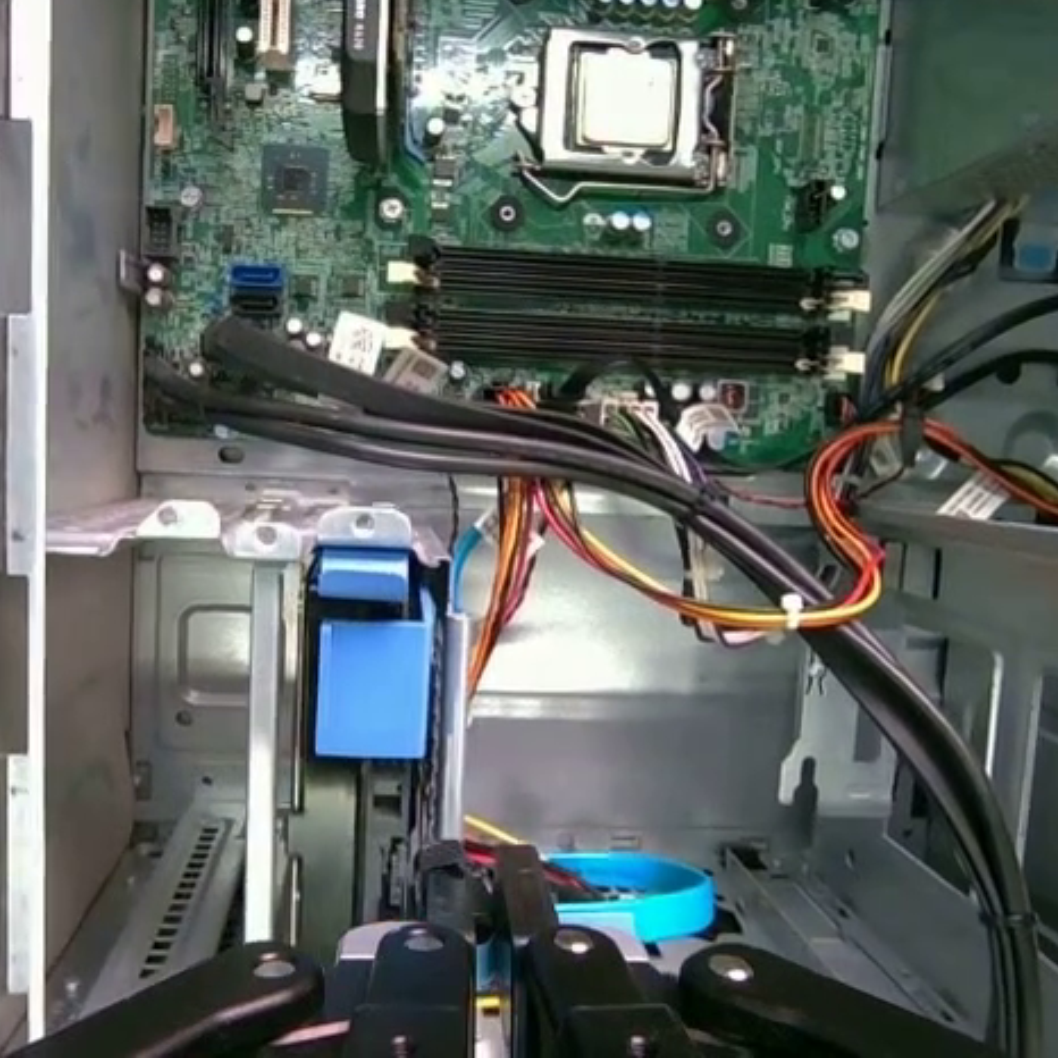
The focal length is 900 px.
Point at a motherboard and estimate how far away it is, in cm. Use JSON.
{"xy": [468, 182], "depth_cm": 30.0}
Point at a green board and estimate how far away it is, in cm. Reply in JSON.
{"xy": [807, 60], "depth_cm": 30.4}
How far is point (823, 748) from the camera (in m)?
0.280
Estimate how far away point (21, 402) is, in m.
0.152
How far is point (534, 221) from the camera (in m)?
0.303
